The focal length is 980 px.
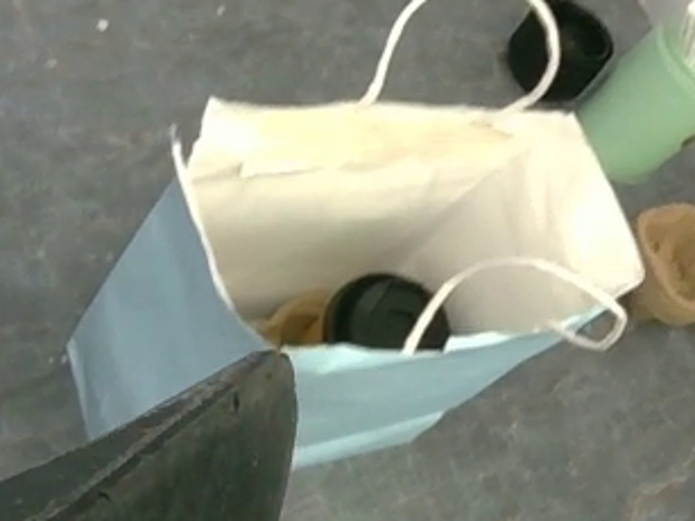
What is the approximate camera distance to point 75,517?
9.3 centimetres

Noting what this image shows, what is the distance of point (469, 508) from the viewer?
71.4cm

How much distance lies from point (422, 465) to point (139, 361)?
255mm

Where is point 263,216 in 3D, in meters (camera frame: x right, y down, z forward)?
(-0.042, -0.024, 0.556)

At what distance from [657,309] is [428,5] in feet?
1.211

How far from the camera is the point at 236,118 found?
0.460 m

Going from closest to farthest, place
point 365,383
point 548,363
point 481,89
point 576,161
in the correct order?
point 365,383
point 576,161
point 548,363
point 481,89

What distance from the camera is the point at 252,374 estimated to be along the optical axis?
13.6 cm

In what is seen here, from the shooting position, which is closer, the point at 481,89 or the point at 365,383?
the point at 365,383

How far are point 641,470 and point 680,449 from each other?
0.054 m

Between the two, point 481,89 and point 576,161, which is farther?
point 481,89

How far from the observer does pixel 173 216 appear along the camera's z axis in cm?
49.6

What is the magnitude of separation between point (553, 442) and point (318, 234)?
0.294 m

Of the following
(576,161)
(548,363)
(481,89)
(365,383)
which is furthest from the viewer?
(481,89)

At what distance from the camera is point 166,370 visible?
51.1 centimetres

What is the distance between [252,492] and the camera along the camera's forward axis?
135mm

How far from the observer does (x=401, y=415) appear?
0.595 meters

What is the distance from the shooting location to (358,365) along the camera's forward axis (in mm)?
431

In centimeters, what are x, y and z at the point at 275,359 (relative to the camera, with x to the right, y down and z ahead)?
(-0.9, 1.4, 14.6)

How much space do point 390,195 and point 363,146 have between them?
7.4 centimetres

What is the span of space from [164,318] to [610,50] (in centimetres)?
58.6

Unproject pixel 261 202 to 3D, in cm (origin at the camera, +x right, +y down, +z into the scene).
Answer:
(-4.2, -3.0, 53.9)

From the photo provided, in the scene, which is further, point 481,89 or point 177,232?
point 481,89
